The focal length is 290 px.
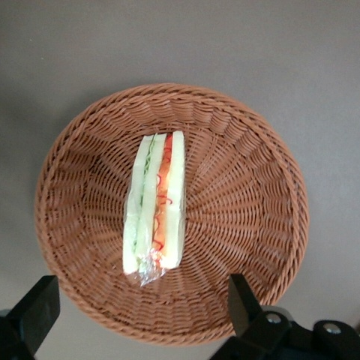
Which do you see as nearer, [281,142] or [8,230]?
[281,142]

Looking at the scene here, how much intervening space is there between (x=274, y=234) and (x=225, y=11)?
0.251 m

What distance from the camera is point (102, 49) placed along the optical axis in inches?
13.09

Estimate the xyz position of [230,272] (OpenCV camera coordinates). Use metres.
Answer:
(0.061, 0.114, 0.356)

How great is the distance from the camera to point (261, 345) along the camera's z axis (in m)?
0.089

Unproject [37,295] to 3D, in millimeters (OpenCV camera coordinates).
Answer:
(-61, 49, 123)

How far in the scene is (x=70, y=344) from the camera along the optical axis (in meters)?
0.408

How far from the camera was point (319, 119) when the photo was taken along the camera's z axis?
330 millimetres

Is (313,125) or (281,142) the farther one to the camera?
(313,125)

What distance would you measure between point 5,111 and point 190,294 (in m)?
0.321

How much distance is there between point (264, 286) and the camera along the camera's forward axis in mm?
323

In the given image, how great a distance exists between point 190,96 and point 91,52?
0.138m

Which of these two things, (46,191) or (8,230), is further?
(8,230)

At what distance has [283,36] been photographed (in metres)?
0.317

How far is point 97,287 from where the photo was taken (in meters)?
0.350

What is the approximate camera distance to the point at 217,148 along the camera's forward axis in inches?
13.14

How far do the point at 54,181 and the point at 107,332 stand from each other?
0.755 ft

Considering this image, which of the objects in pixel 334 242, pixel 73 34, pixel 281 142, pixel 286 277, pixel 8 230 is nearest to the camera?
pixel 281 142

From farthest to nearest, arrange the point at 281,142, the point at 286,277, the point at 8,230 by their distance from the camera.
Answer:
the point at 8,230, the point at 286,277, the point at 281,142

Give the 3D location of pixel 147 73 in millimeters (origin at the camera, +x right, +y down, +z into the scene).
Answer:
(-37, -122, 334)

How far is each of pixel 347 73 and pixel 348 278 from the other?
248 mm

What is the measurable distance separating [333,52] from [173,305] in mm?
347

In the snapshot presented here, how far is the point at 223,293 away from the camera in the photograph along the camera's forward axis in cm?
35.5
